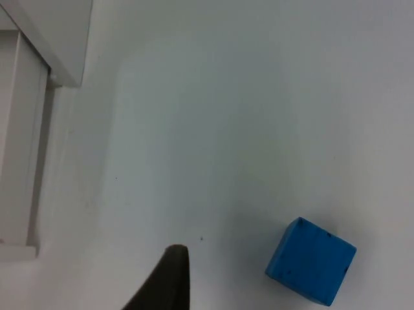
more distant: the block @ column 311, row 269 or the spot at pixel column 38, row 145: the spot at pixel column 38, row 145
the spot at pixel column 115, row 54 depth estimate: 42.3 cm
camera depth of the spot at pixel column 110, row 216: 37.0 cm
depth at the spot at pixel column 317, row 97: 39.9 cm
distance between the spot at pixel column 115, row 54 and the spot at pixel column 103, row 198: 15.8 cm
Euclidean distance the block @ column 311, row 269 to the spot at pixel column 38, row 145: 28.1 cm
